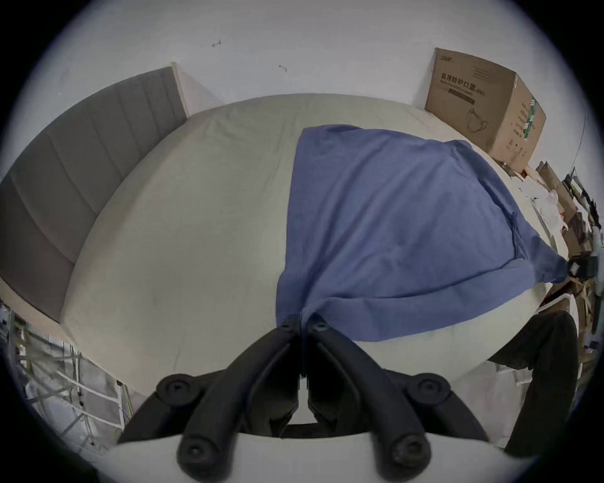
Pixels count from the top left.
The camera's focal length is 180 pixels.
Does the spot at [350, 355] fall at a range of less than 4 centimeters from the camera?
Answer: no
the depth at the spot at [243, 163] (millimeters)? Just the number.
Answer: 319
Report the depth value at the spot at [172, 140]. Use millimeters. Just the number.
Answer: 502
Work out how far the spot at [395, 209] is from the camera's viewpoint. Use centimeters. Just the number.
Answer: 22.5
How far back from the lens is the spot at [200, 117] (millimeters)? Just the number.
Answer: 651
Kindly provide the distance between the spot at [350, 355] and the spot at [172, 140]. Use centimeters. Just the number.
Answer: 81.9
